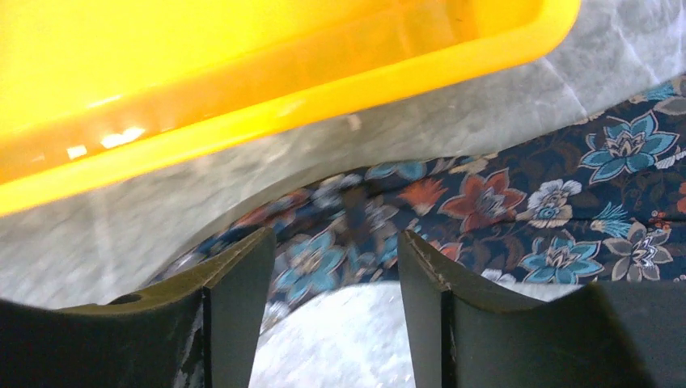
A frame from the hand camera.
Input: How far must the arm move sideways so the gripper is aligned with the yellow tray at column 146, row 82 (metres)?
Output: left: 0.105 m
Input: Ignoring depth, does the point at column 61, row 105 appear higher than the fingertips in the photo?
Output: yes
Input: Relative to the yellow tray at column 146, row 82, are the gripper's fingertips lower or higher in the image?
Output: lower
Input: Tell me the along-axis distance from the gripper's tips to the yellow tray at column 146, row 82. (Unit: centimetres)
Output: 8.6 cm
